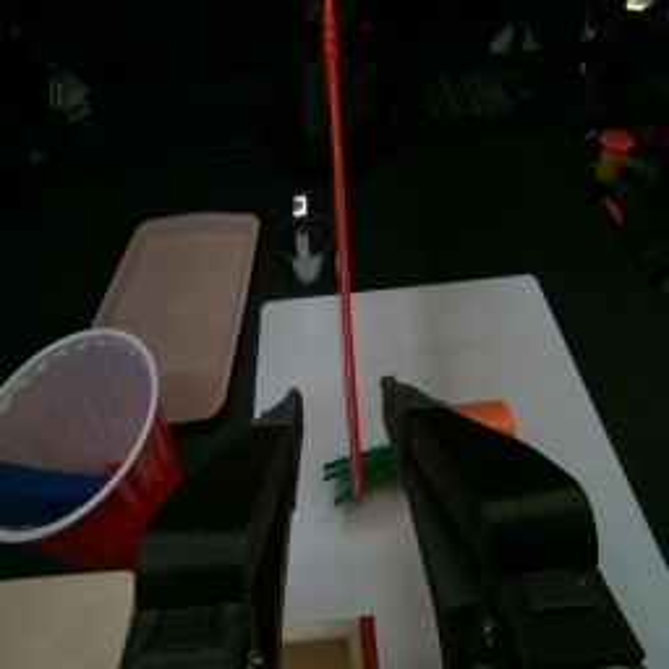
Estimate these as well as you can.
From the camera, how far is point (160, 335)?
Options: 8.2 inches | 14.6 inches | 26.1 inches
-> 14.6 inches
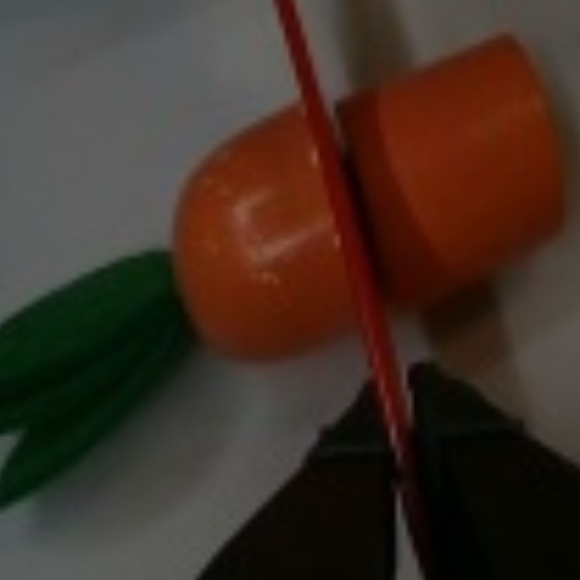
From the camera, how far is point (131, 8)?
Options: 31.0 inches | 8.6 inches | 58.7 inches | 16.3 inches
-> 8.6 inches
